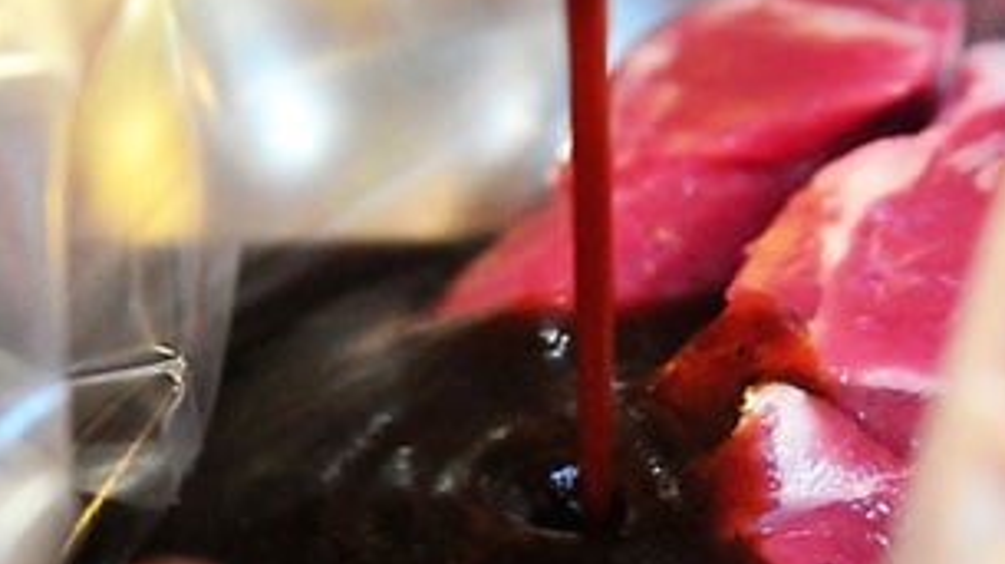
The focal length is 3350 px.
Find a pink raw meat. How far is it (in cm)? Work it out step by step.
Location: (726, 133)
Opposite edges: (443, 311), (944, 1)
Apparent size = sqrt((944 - 443)^2 + (311 - 1)^2) = 589 px
Physical size ≈ 5.5 cm
Distance = focal length * physical size / apparent size = 3350 * 5.5 / 589 = 31.3 cm
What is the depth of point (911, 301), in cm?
28.9
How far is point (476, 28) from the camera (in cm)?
33.1
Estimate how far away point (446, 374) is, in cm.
29.8
